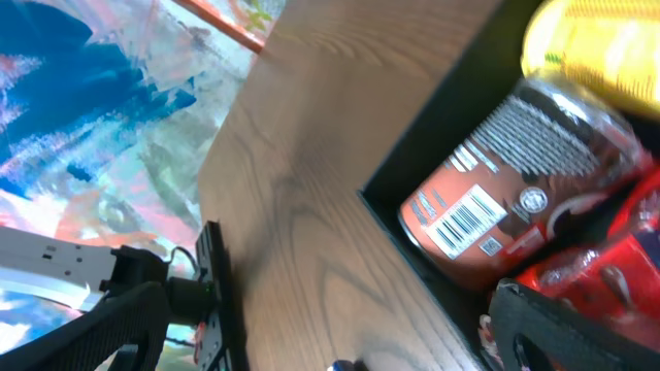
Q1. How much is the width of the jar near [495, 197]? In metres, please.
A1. 0.063 metres

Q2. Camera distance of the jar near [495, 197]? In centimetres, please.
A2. 16.0 centimetres

